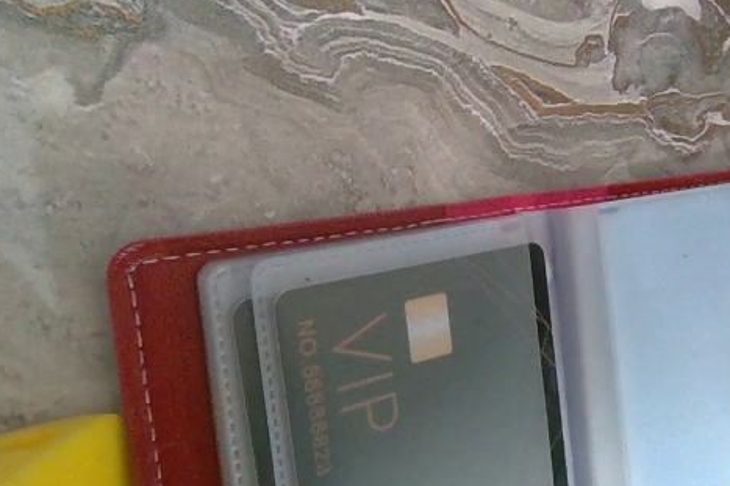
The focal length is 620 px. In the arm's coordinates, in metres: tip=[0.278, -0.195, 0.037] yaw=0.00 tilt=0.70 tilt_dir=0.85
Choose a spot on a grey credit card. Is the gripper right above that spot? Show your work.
Grey credit card: pixel (432, 435)
Going straight down, the gripper lands at: (394, 425)
Gap right in the picture: about 0.008 m
Gap up in the picture: about -0.003 m
Picture right, in the arm's axes = (cos(yaw), sin(yaw)) = (cos(0.00), sin(0.00)) = (1.000, 0.000)
Picture up, in the arm's axes = (-sin(yaw), cos(yaw)) = (0.000, 1.000)
Move = gap right * picture right + gap up * picture up = 0.008 * (1.000, 0.000) + (-0.003) * (0.000, 1.000) = (0.008, -0.003) m
Target = tip + move = (0.278, -0.195) + (0.008, -0.003) = (0.286, -0.198) m
Distance to move = sqrt(0.008^2 + (-0.003)^2) = 0.009 m
Lined up (within 0.02 m)? 0.009 < 0.02, so yes
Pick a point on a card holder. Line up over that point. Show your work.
Card holder: pixel (152, 357)
Going straight down, the gripper lands at: (394, 425)
Gap right in the picture: about -0.038 m
Gap up in the picture: about 0.014 m
Picture right, in the arm's axes = (cos(yaw), sin(yaw)) = (cos(0.00), sin(0.00)) = (1.000, 0.000)
Picture up, in the arm's axes = (-sin(yaw), cos(yaw)) = (0.000, 1.000)
Move = gap right * picture right + gap up * picture up = -0.038 * (1.000, 0.000) + 0.014 * (0.000, 1.000) = (-0.038, 0.014) m
Target = tip + move = (0.278, -0.195) + (-0.038, 0.014) = (0.240, -0.181) m
Distance to move = sqrt((-0.038)^2 + 0.014^2) = 0.040 m
Lined up to begin with (within 0.02 m)? 0.040 >= 0.02, so no
